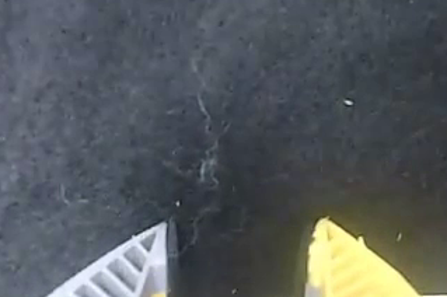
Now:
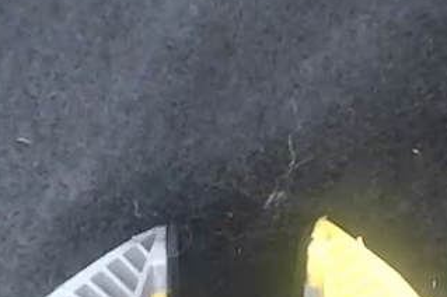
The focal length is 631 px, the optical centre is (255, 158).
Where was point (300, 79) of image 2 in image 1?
[198, 38]
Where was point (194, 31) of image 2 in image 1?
[84, 9]
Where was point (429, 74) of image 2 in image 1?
[331, 15]
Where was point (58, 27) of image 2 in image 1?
out of view
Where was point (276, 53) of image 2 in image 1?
[171, 18]
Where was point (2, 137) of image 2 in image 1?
out of view
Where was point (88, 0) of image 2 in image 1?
out of view
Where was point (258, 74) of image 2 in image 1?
[158, 43]
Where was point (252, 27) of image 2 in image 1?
out of view
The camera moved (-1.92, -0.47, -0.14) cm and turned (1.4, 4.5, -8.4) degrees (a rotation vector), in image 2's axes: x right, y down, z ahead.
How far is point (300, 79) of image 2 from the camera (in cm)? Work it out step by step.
Match in image 1: (198, 38)
Lens distortion: small
With the camera's turn undone = (198, 38) rotated by (-1.4, -4.5, 8.4) degrees = (165, 42)
Disparity in x = 165 - 300 = -135 px
Pixels from centre = 165 - 255 = -90 px
Depth = (focal length * move right - pixels from centre * move ahead) / disparity = (631 * (-1.92) - (-90) * (-0.14)) / (-135) = (-1211.52 - 12.6) / (-135) = -1224.12 / (-135) = 9.1 cm
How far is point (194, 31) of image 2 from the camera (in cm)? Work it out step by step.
Match in image 1: (84, 9)
Lens distortion: small
With the camera's turn undone = (84, 9) rotated by (-1.4, -4.5, 8.4) degrees = (54, -6)
Disparity in x = 54 - 194 = -140 px
Pixels from centre = 54 - 255 = -201 px
Depth = (focal length * move right - pixels from centre * move ahead) / disparity = (631 * (-1.92) - (-201) * (-0.14)) / (-140) = (-1211.52 - 28.14) / (-140) = -1239.66 / (-140) = 8.9 cm
